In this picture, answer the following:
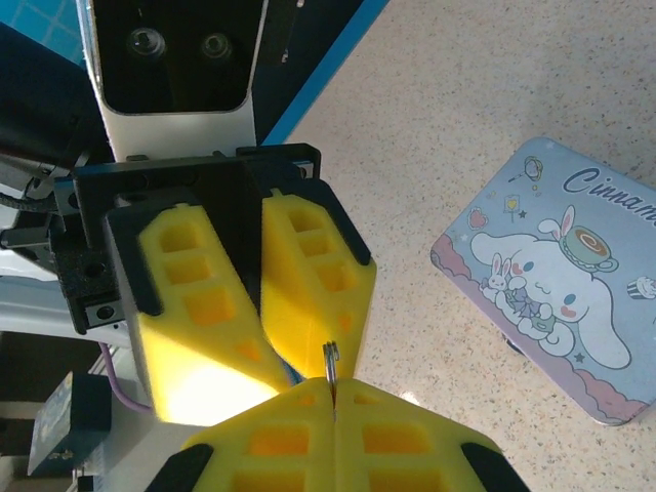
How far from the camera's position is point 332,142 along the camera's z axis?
59.9 cm

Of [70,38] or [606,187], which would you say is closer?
[606,187]

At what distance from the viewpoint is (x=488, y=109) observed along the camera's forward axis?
17.13 inches

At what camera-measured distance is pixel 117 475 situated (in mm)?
700

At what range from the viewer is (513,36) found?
1.458 feet

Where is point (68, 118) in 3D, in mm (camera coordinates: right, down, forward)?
(-113, -57, 172)

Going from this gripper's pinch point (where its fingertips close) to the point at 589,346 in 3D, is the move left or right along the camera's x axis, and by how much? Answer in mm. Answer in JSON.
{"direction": "right", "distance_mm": 157}

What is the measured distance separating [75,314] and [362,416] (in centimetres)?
12.5

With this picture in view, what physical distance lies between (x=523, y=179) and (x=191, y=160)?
0.257 metres

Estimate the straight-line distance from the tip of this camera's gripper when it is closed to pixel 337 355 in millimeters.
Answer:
10

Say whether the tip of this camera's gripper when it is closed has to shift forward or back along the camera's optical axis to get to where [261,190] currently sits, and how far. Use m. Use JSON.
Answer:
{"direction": "forward", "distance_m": 0.039}

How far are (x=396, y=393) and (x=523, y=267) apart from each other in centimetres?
18.8

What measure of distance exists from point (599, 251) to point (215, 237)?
0.819ft

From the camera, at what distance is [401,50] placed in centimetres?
56.3

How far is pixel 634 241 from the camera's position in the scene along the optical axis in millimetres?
244

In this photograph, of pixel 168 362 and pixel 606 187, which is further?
pixel 606 187

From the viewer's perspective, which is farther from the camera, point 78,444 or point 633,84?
point 78,444

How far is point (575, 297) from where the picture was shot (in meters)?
0.256

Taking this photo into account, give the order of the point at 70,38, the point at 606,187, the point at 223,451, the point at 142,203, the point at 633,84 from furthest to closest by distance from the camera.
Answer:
the point at 70,38 > the point at 633,84 > the point at 606,187 > the point at 142,203 > the point at 223,451

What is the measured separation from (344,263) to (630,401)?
8.22 inches

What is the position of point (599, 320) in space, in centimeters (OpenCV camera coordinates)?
(16.5, 4.3, 24.3)

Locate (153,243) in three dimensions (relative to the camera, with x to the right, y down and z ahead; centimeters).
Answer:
(-4.6, -0.2, 10.5)

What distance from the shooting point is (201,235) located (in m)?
0.111

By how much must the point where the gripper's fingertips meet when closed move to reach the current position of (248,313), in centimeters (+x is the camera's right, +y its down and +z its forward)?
(-2.1, -1.9, 0.5)

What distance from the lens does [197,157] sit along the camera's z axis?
5.65 inches

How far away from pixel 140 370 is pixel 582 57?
18.02 inches

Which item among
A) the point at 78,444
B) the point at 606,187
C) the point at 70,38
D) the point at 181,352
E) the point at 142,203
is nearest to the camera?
the point at 181,352
